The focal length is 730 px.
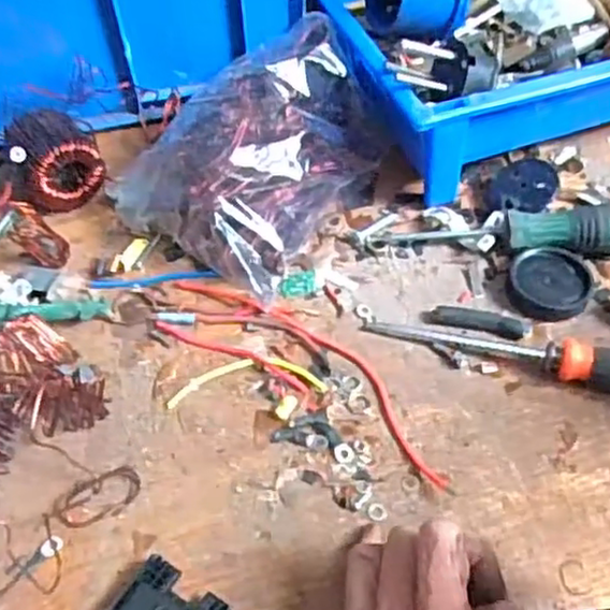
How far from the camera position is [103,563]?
1.239 feet

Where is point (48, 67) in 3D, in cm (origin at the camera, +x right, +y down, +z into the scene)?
(-19.4, -18.1, 55.6)

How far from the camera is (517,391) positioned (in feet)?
1.427

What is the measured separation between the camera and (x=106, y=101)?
0.561 m

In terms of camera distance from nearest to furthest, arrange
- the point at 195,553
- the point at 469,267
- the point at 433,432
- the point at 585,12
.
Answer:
the point at 195,553
the point at 433,432
the point at 469,267
the point at 585,12

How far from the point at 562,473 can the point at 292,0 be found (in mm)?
391

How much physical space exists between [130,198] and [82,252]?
5.7cm

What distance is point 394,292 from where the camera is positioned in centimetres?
48.6

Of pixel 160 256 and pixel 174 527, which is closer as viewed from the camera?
pixel 174 527

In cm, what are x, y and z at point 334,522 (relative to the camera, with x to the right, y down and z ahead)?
(1.6, 11.6, 38.8)

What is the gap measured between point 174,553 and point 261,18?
396 mm

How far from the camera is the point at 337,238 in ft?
1.680

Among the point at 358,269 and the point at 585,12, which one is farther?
the point at 585,12

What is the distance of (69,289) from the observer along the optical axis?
0.479 meters

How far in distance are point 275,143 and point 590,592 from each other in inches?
12.70

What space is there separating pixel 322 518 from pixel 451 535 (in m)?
0.108

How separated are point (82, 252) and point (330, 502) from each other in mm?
265

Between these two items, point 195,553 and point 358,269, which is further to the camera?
point 358,269

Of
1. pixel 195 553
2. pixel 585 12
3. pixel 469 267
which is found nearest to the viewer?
pixel 195 553

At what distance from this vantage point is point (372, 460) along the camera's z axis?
40.8cm

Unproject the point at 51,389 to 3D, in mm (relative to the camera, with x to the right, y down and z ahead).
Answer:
(-144, 48, 414)

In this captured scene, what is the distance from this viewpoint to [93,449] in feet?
1.360

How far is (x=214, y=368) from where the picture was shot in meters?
0.451
